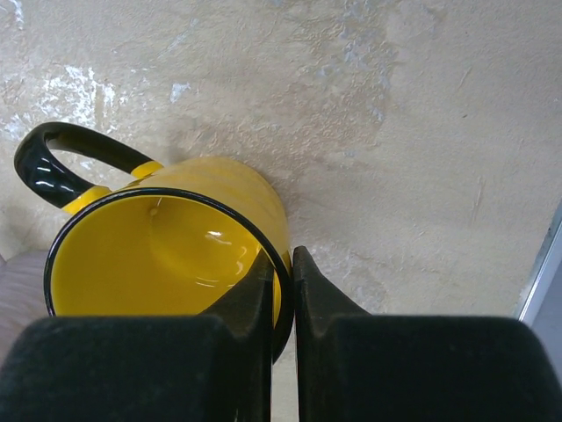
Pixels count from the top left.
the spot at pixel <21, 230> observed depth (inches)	8.3
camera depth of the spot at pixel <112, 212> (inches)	5.3
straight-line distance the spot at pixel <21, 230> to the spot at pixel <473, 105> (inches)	10.8
